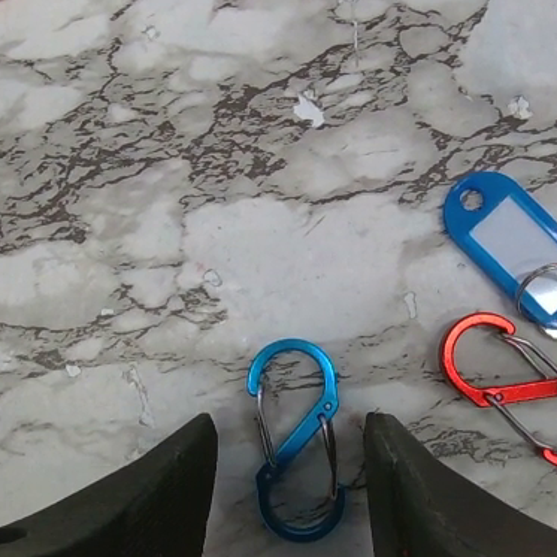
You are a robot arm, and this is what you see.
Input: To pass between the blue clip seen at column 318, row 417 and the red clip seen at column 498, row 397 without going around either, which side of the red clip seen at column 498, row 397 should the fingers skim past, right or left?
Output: Left
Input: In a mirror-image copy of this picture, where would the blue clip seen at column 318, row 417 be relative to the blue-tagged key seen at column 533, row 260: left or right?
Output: Right
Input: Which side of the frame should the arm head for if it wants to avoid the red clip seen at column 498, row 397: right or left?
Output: Left
